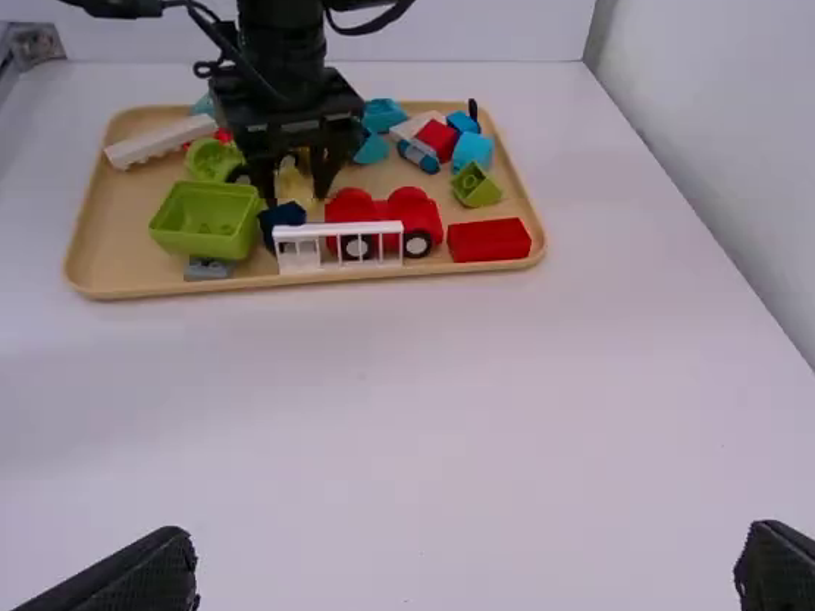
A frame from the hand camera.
A person stands in front of the camera, facing it. Which of their hands, left or right, is farther from the green block located at (206,216)?
[1] right [2] left
-> 2
Keeping the white fence visible while masking the green block located at (206,216), from which side of the image should a card slide in: left or right?
[1] right [2] left
-> 2
If the arm jogs its gripper a bit to the right in the camera image, does that move it away from or toward the red car?
[1] away from [2] toward
-> 1
Suppose the picture is rotated 180 degrees. Which side of the gripper would the red car then be on, left or right?
[1] left [2] right
-> 2
Scanning the gripper right-to-left across the camera view, does it line up with the white fence before or after crossing where it is now?
[1] before [2] after
-> 2
In normalised coordinates running from -1 at the right edge to +1 at the left edge, is the wooden tray located at (174,294)'s horizontal coordinate negative or positive?
[1] negative [2] positive
-> 2
